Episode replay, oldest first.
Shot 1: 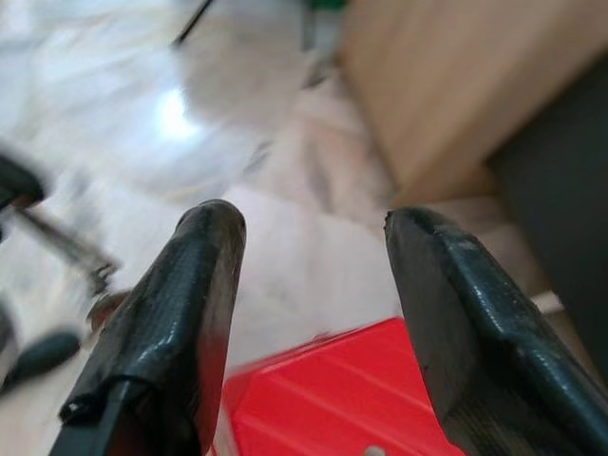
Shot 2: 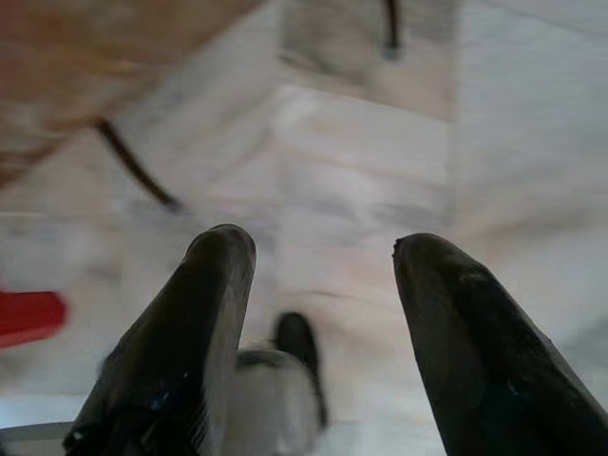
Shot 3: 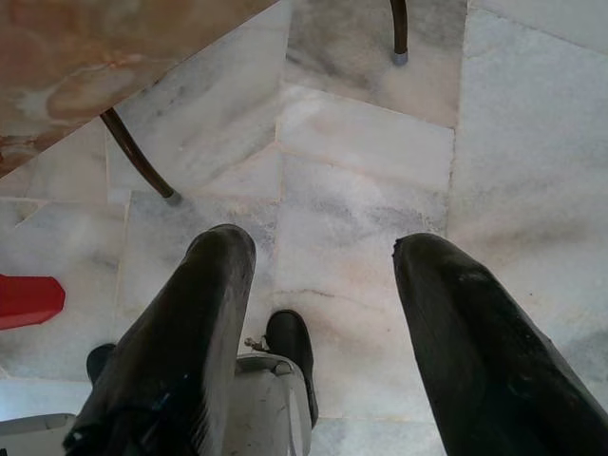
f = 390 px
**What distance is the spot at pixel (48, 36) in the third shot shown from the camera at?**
That's 12.2 inches.

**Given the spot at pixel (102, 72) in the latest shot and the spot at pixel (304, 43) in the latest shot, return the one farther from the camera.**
The spot at pixel (304, 43) in the latest shot lies farther out.

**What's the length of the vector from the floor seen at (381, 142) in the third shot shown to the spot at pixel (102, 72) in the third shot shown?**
My estimate is 17.5 inches.

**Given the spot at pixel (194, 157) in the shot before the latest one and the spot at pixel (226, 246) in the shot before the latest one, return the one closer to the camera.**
The spot at pixel (226, 246) in the shot before the latest one is nearer the lens.

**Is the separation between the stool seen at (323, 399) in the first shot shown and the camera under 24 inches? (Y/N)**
Y

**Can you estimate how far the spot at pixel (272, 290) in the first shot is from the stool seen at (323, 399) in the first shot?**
Straight line: 19.3 inches.

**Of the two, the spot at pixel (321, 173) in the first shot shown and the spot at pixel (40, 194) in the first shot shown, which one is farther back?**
The farther one is the spot at pixel (321, 173) in the first shot shown.

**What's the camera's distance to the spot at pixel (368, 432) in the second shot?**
24.5 inches.

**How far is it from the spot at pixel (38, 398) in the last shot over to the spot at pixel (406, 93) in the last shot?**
roughly 32.6 inches

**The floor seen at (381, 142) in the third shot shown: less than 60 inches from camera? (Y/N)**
Y

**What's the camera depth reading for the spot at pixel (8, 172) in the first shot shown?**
Somewhere near 6.4 inches.

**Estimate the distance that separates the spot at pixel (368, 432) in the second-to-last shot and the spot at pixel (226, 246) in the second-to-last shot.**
About 25.3 inches apart.

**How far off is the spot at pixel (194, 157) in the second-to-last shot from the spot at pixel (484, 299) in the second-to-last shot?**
The distance is about 27.2 inches.

